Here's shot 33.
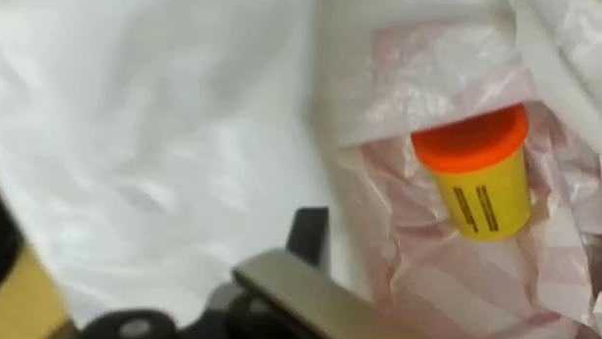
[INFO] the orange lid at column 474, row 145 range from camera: 12 inches.
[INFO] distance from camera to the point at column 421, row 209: 14 inches.
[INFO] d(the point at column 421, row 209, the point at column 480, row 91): 3 inches.
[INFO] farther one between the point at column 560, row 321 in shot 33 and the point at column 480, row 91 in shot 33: The point at column 560, row 321 in shot 33.
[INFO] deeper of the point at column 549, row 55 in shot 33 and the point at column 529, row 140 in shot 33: The point at column 529, row 140 in shot 33.
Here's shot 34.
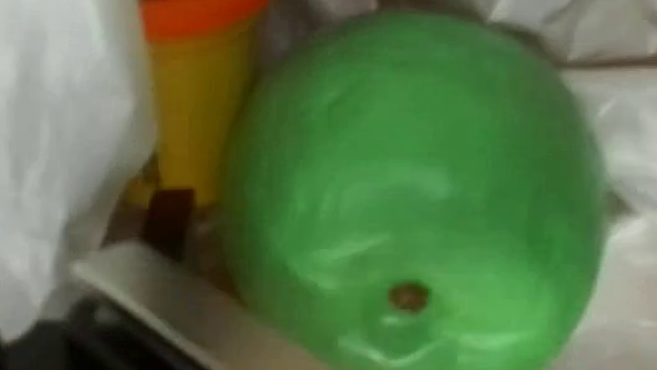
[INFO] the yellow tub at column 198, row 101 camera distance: 8 inches.
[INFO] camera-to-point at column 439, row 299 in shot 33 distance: 15 inches.
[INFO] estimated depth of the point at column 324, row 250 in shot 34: 7 inches.
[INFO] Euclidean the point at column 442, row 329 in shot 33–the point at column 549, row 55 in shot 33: 7 inches.
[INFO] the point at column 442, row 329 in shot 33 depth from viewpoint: 15 inches.
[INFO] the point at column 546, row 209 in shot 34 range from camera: 7 inches.
